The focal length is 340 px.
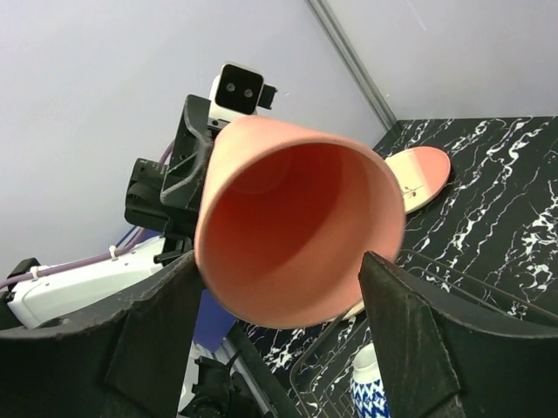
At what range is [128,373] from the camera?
0.080 metres

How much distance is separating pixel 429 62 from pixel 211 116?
0.608m

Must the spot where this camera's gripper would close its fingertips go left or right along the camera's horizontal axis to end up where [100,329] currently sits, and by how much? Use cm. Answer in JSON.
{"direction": "left", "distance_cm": 3.5}

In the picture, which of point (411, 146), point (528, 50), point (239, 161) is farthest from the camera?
point (411, 146)

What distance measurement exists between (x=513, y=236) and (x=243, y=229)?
50.1 cm

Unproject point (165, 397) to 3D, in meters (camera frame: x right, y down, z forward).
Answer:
(-0.036, 0.056, 0.103)

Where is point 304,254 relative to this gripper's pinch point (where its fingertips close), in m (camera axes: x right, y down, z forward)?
(0.013, 0.003, 0.031)

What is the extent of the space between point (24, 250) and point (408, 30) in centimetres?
89.3

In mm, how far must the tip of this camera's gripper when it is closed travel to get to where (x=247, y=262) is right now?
27

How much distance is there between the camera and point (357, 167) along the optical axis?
15.1cm

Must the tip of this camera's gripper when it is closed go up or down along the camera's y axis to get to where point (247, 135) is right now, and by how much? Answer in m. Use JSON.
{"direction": "up", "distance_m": 0.053}

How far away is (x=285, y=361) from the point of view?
2.089ft

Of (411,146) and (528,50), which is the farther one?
(411,146)

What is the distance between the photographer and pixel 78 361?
61 mm

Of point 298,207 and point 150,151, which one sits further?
point 150,151

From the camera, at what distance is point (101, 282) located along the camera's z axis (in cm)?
38.4

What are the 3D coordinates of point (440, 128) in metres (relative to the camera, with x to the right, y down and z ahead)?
(0.383, -0.204, 0.820)

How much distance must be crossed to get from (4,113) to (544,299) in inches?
35.43

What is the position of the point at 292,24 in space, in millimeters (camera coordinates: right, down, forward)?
(24, -443, 799)

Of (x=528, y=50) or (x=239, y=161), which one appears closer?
(x=239, y=161)

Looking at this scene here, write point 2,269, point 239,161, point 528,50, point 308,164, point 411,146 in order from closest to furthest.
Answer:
1. point 239,161
2. point 308,164
3. point 528,50
4. point 2,269
5. point 411,146

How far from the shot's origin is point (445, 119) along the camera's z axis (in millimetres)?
829

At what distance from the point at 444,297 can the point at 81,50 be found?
2.492 ft

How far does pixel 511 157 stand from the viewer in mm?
628

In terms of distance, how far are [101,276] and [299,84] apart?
64.8cm

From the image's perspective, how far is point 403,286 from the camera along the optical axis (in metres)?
0.098

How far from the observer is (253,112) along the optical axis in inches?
13.55
